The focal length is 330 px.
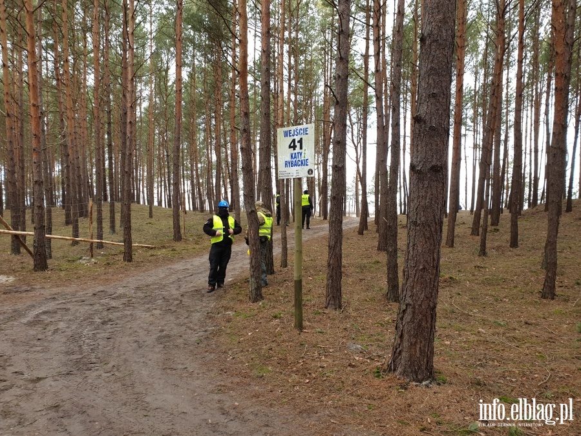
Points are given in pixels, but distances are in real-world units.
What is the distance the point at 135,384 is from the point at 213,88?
861 inches

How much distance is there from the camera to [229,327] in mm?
5675

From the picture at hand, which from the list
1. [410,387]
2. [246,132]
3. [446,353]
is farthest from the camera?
[246,132]

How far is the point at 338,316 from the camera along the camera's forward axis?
582cm

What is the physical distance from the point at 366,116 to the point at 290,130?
12.9m

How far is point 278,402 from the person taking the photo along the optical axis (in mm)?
3465

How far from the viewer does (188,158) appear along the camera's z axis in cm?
3893

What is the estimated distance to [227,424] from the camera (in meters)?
3.12

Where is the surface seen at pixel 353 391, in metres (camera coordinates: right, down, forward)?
(0.68, 1.86, 3.55)

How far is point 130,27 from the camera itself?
12127 millimetres

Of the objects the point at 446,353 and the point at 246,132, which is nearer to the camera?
the point at 446,353

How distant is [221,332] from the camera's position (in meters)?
5.50

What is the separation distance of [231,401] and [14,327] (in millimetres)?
4310

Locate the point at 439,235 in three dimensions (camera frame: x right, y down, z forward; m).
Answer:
(1.57, 0.18, 3.47)

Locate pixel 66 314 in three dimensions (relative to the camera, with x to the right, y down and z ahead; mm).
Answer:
(-4131, 1784, 6106)

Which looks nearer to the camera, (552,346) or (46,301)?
(552,346)

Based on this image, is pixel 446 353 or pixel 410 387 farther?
pixel 446 353

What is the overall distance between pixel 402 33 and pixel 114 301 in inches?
338

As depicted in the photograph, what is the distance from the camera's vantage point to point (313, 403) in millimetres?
3422

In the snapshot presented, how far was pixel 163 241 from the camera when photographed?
49.3 ft

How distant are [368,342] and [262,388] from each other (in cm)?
177

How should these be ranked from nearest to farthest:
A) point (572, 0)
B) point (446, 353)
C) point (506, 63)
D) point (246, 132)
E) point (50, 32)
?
point (446, 353)
point (246, 132)
point (572, 0)
point (50, 32)
point (506, 63)

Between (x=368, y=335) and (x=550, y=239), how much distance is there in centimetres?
474
